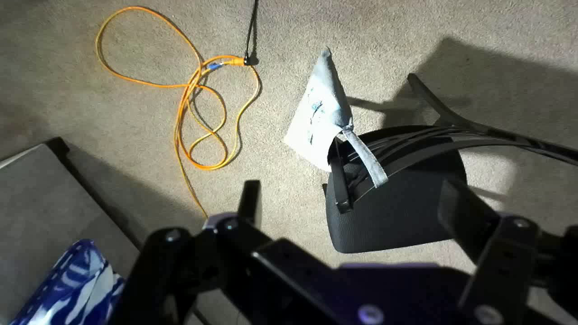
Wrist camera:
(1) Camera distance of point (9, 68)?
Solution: 1.30 meters.
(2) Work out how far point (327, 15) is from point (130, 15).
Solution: 0.72 meters.
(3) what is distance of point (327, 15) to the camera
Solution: 1.18 meters.
